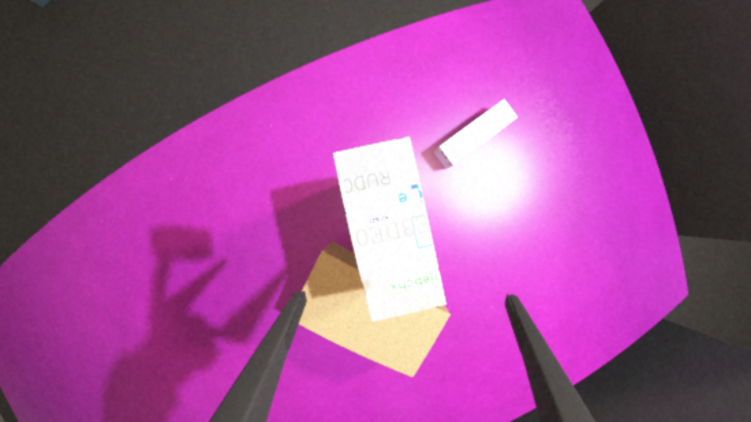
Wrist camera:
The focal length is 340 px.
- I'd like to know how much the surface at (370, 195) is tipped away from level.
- Approx. 0 deg
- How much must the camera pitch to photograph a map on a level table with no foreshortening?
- Approx. 2 deg
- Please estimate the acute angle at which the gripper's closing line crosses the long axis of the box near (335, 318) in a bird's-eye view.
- Approx. 27 deg
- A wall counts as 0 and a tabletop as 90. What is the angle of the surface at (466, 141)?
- Approx. 90 deg
